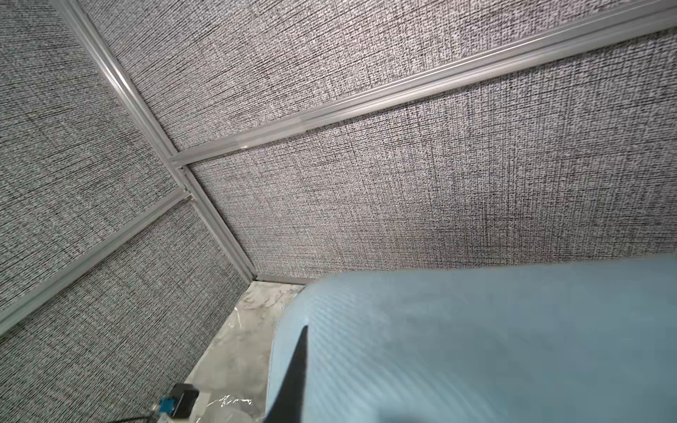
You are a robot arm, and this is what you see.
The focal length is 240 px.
Taking the spot at (365, 75) as the closer one, how much farther is the spot at (240, 263) (centimetres)? Roughly is fine. Leave out the unit. -> 48
How far away from the viewer does the spot at (445, 255) sit (centimetres)? Roughly is fine. Leave out the unit. -> 55
If I'm looking through this camera, how far away is the spot at (146, 149) (centimetres)? Roughly is fine. Leave out the unit. -> 68
